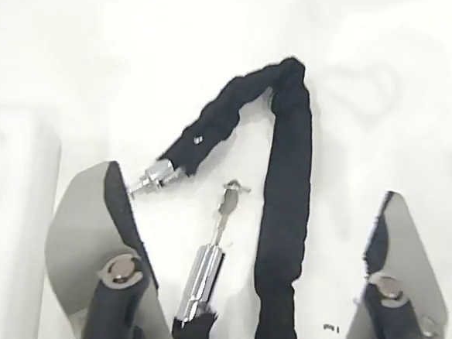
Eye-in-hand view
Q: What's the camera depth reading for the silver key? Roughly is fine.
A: about 0.27 m
